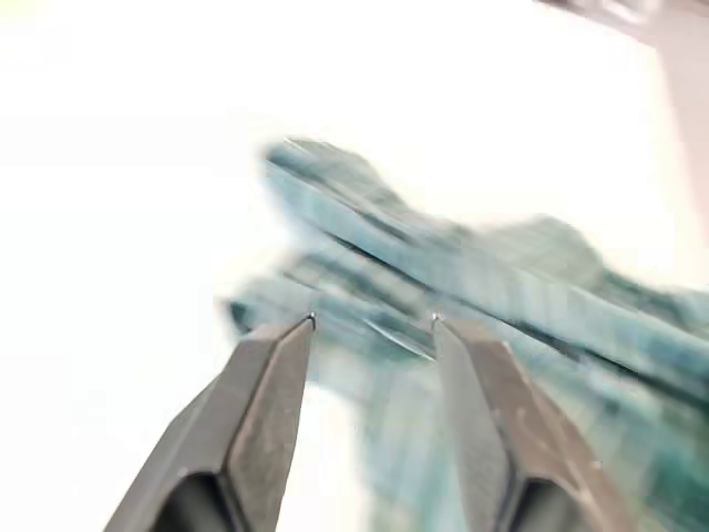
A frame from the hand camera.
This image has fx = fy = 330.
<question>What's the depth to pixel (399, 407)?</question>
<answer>Approx. 0.185 m.</answer>
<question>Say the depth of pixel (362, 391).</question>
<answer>Approx. 0.189 m.</answer>
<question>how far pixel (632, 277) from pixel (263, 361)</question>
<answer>Approx. 0.305 m.</answer>
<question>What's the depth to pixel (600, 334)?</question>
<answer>Approx. 0.221 m.</answer>
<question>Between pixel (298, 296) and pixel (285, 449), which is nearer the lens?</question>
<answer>Pixel (285, 449).</answer>
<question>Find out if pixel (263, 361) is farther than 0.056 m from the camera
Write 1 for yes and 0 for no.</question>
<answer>1</answer>
